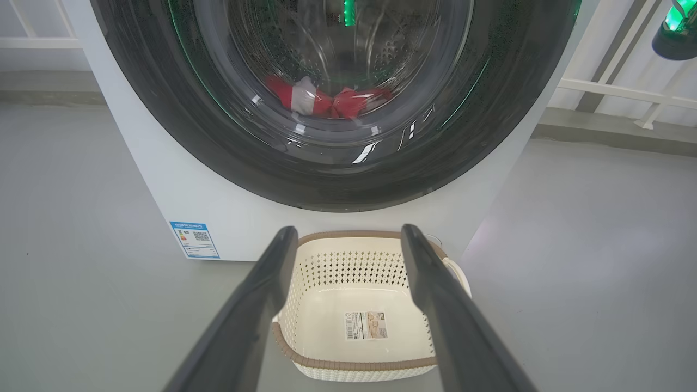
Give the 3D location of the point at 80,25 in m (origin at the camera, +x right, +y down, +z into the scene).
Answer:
(-0.301, -0.188, 0.275)

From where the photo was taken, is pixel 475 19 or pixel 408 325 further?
pixel 408 325

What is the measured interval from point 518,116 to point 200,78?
374 mm

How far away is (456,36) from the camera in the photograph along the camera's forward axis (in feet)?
0.982

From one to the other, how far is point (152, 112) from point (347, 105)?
0.850ft

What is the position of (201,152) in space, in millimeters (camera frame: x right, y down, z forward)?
(-192, -52, 344)

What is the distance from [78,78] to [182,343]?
4.070 feet

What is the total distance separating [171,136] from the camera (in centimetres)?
36.5

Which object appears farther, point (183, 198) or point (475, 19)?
point (183, 198)

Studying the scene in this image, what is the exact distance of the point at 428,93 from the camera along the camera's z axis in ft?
1.111

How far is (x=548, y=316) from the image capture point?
53.1cm

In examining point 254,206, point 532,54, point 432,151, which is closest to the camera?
point 532,54

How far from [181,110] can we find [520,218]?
2.787ft

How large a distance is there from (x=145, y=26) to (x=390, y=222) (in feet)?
1.410

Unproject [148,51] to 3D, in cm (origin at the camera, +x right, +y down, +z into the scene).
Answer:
(-21.5, -15.2, 27.4)

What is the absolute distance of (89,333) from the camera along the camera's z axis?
0.450 metres

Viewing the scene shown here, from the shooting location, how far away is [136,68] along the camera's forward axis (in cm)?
27.4

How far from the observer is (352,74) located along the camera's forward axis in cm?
39.4

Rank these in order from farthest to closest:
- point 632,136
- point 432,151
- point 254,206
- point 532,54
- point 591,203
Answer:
point 632,136, point 591,203, point 254,206, point 432,151, point 532,54

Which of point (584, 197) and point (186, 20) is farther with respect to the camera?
point (584, 197)

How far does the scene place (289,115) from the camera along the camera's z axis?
1.329 feet

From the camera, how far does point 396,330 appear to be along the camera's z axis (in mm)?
484

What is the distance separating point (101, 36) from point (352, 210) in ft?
1.227
